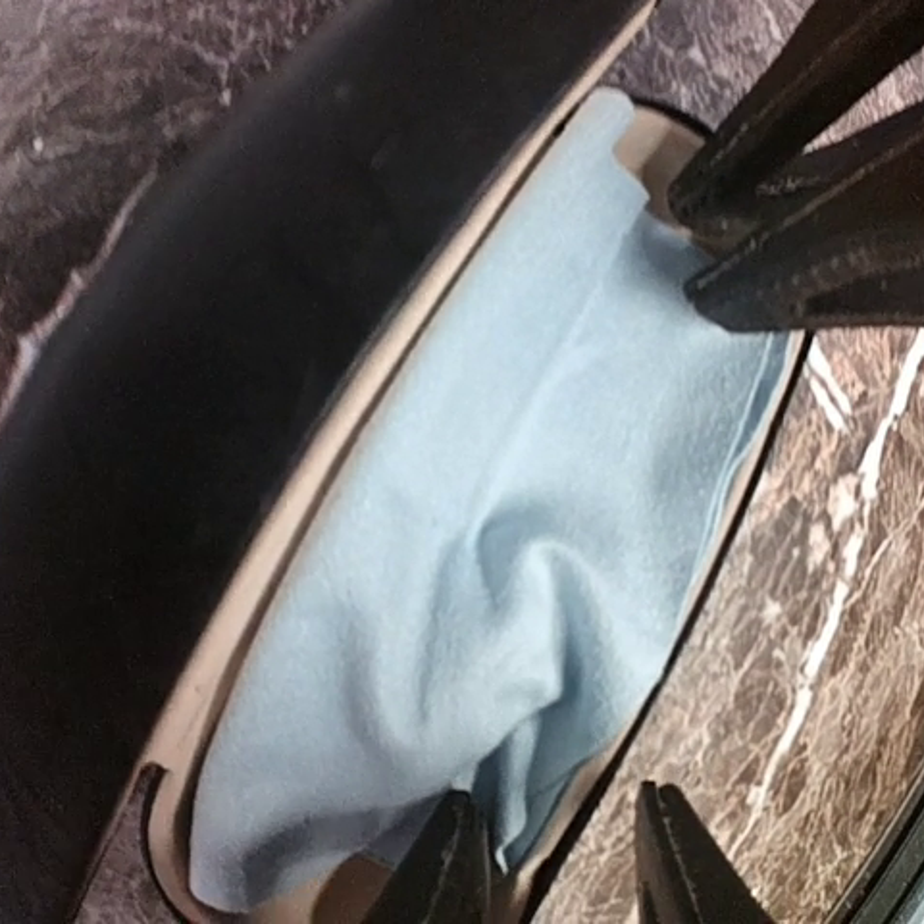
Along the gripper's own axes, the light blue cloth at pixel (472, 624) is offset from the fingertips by 1.4 cm to the left, 2.7 cm up and 1.5 cm forward.
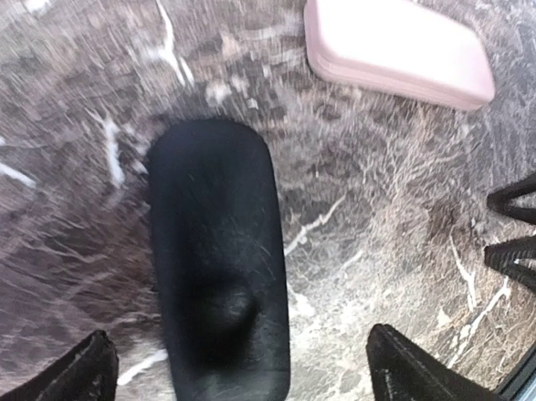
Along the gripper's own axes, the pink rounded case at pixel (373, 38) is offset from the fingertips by 8.4 cm to the right, 10.1 cm up and 13.3 cm forward.
